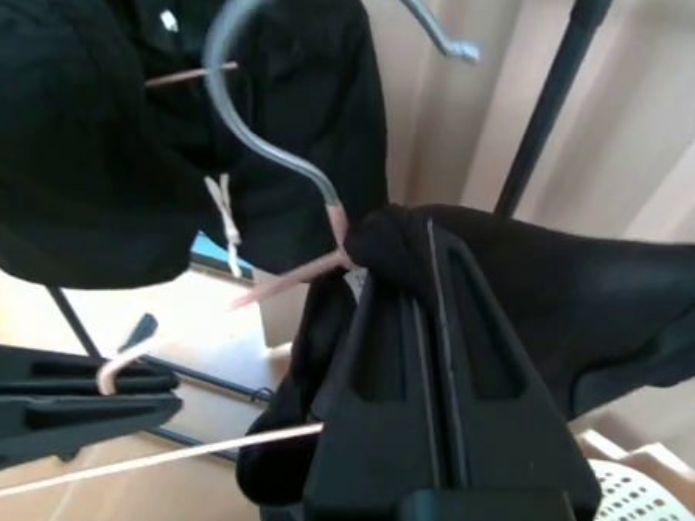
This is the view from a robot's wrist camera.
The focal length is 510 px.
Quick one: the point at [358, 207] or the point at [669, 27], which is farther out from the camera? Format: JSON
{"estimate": "point at [358, 207]"}
